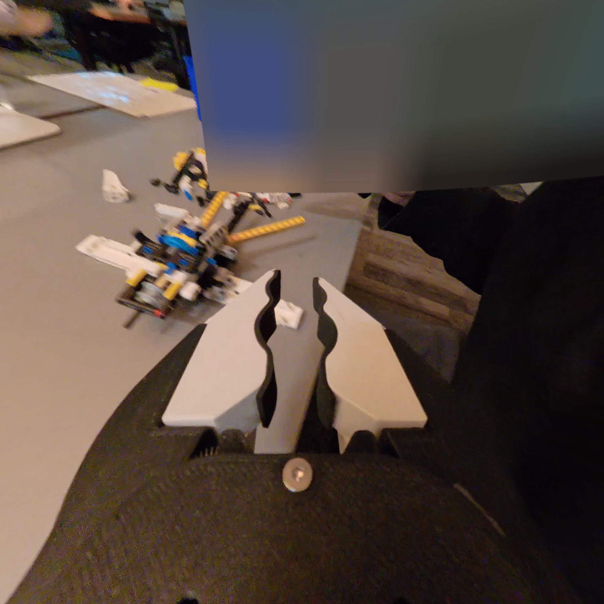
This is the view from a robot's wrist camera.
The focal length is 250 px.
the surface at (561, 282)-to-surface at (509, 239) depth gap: 7.4 centimeters
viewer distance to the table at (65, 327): 20.8 centimeters
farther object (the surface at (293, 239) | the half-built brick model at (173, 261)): the surface at (293, 239)
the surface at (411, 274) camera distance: 153.8 centimeters
